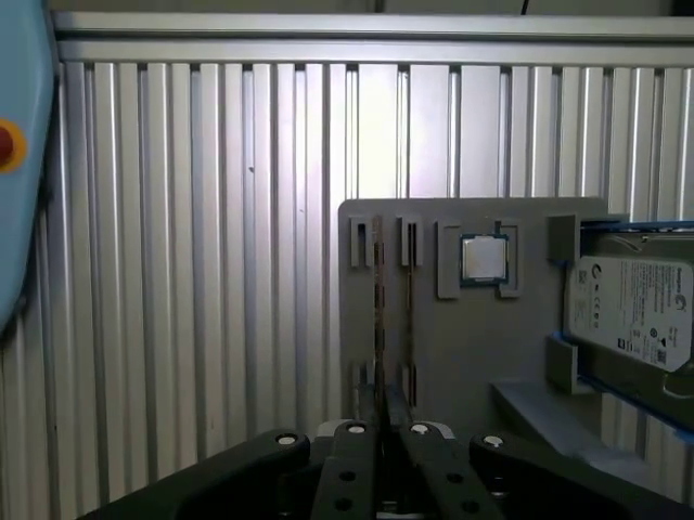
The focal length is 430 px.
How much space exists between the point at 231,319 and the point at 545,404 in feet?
0.77

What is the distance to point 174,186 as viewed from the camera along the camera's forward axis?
0.33m

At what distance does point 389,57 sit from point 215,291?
22.3 cm

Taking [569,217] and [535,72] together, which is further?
[535,72]

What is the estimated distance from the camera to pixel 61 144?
0.32m

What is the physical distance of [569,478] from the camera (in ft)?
0.29

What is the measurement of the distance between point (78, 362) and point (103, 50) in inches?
9.45

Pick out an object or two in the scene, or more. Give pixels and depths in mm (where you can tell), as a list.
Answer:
- fixture plate (466, 359): 330 mm
- hard drive (634, 309): 248 mm
- ram (378, 326)
- processor chip (485, 261): 314 mm

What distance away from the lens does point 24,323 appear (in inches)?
13.02

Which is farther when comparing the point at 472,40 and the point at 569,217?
the point at 472,40

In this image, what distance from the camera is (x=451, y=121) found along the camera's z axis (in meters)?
0.33

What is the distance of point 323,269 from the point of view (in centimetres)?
33.2

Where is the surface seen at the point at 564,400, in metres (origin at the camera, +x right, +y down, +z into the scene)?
(0.170, 0.106, 0.334)

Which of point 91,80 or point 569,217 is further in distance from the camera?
point 91,80

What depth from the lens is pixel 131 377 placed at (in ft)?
1.10

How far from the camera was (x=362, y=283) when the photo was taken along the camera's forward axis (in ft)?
1.06

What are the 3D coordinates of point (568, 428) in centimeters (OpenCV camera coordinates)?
(12.7, 9.4, 24.4)

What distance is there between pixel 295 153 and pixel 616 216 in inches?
9.21
